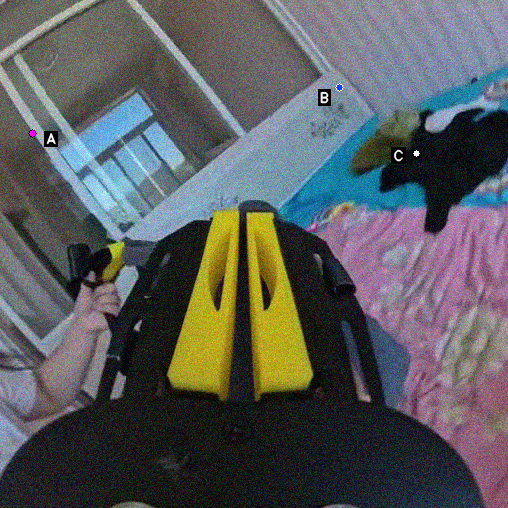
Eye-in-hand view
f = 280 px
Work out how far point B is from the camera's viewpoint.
1.76 metres
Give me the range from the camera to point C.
1.02 metres
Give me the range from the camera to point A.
1.29 metres
